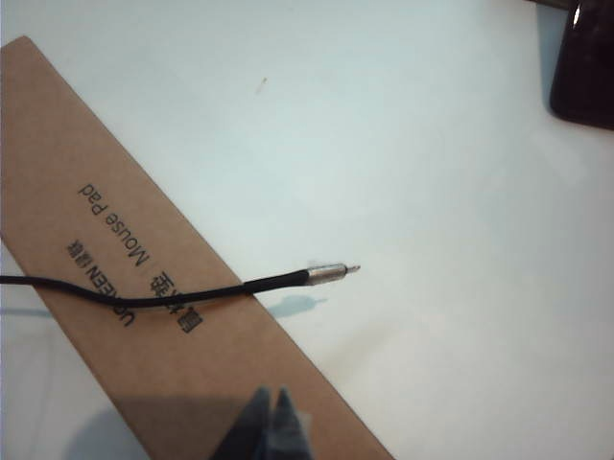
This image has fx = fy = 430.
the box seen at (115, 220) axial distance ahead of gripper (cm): 10.7
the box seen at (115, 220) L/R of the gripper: left
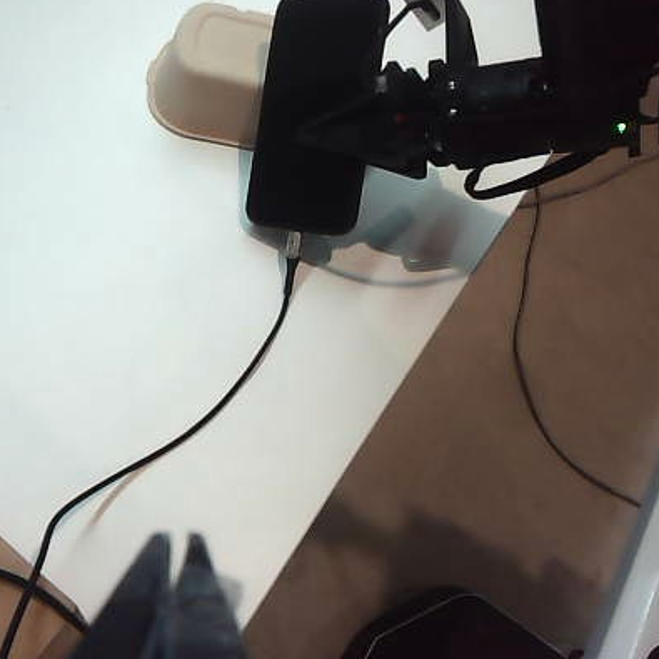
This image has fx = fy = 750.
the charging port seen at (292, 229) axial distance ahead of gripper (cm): 40.2
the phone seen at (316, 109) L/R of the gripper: right
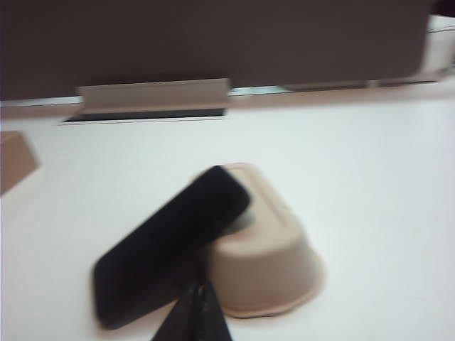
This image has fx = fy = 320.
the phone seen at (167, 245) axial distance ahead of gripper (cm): 13.9
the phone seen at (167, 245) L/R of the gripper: left
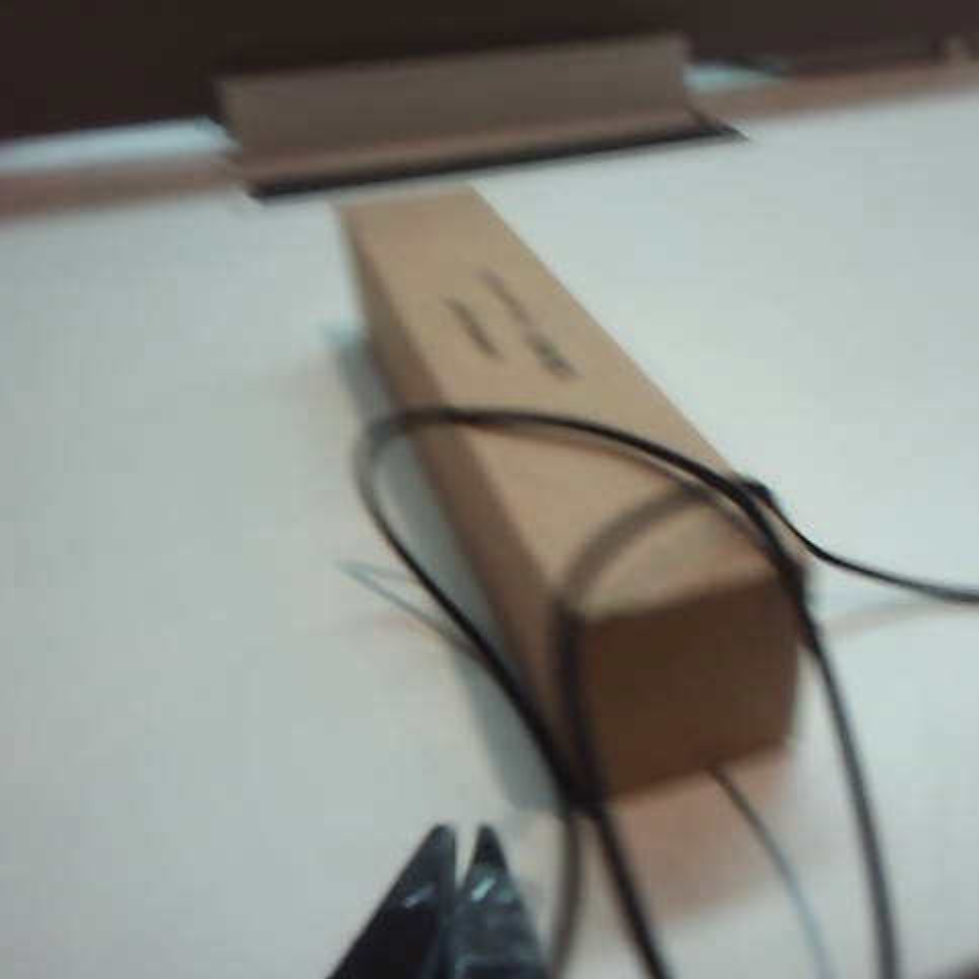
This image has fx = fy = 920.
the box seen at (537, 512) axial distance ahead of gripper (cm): 14.6
